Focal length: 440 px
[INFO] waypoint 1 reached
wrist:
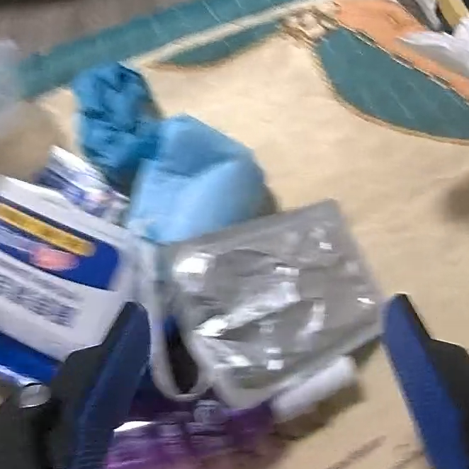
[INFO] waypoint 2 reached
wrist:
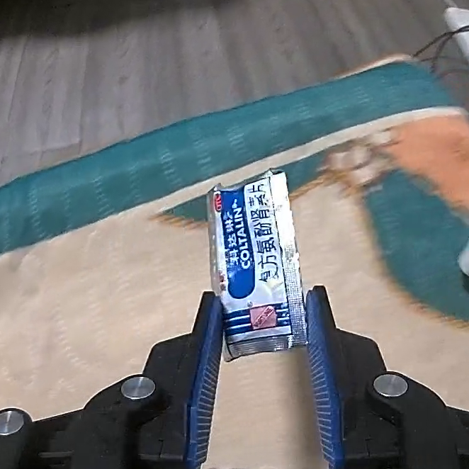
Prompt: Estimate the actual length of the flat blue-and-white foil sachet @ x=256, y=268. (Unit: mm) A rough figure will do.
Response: approximately 52 mm

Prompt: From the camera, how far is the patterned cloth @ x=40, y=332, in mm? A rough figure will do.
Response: approximately 184 mm

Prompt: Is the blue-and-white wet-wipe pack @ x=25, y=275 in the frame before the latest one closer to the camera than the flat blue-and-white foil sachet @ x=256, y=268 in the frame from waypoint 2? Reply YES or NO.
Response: NO

